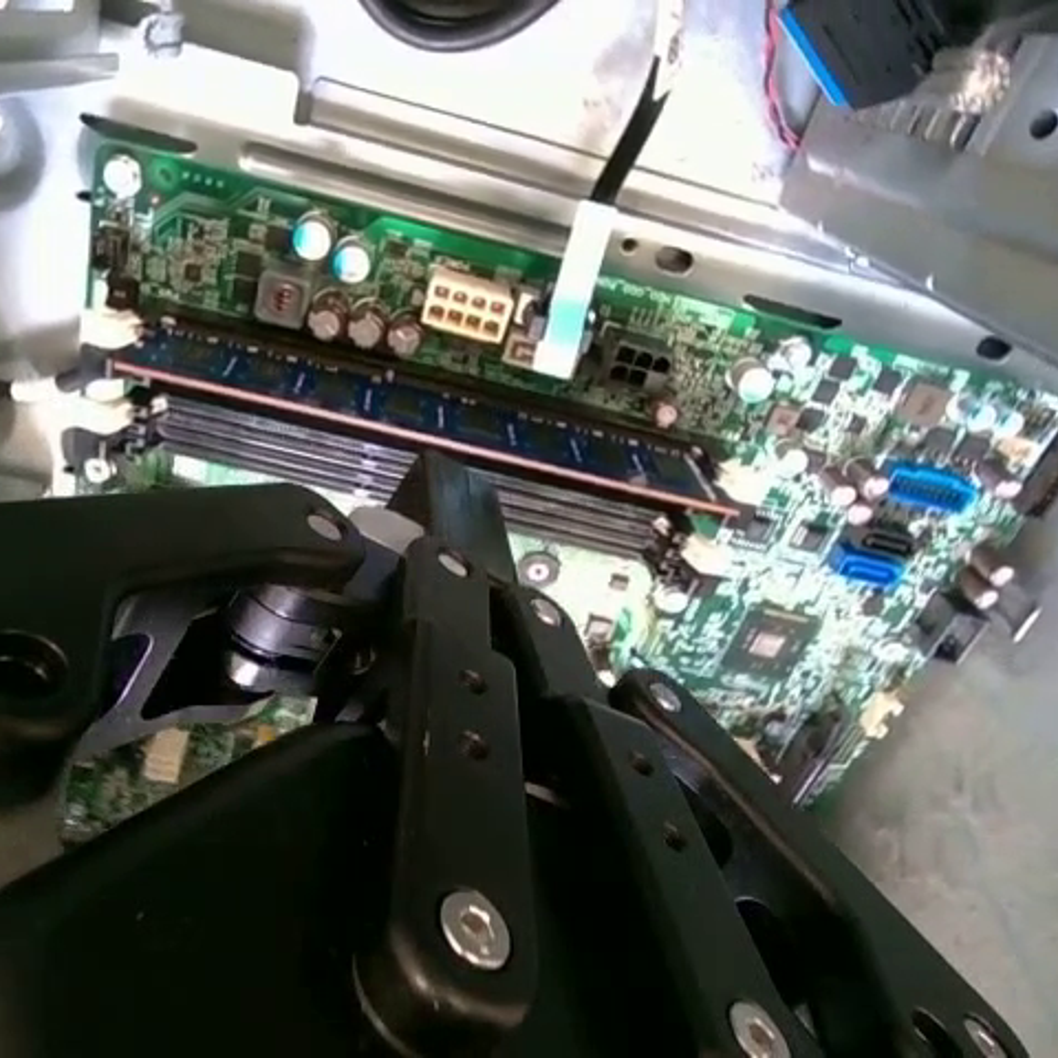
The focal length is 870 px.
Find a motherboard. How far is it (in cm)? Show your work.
Location: (776, 490)
Opposite edges: (136, 346), (1031, 625)
Span in pixels = sqrt((1031 - 136)^2 + (625 - 346)^2) = 937 px
Real span: about 23.3 cm
Depth = focal length * real span / span in pixels = 870 * 23.3 / 937 = 21.6 cm
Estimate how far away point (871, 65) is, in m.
0.145
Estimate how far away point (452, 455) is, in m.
0.206
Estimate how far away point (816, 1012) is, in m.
0.084
